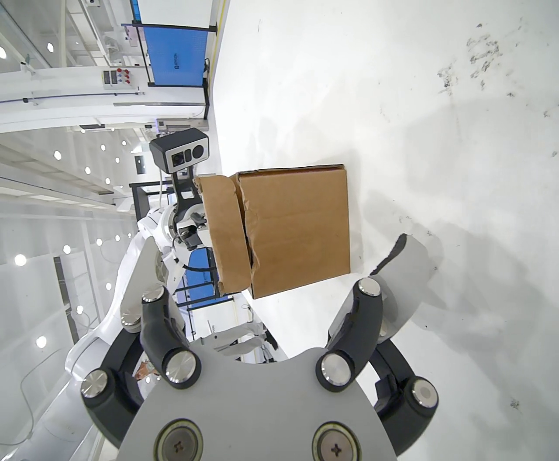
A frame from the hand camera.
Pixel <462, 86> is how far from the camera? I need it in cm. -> 7.4 centimeters
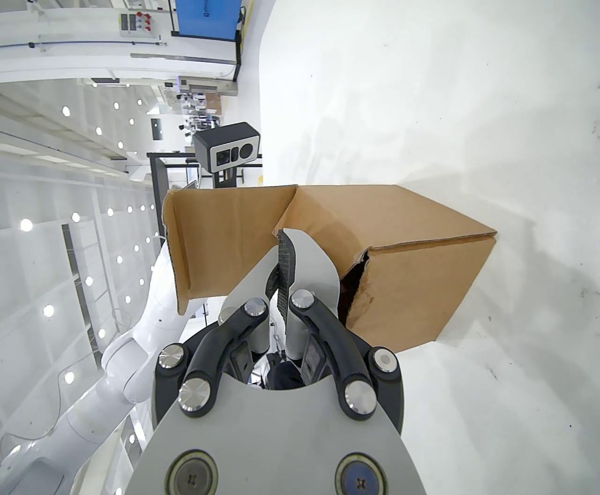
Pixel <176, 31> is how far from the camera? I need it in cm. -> 304.3 centimeters
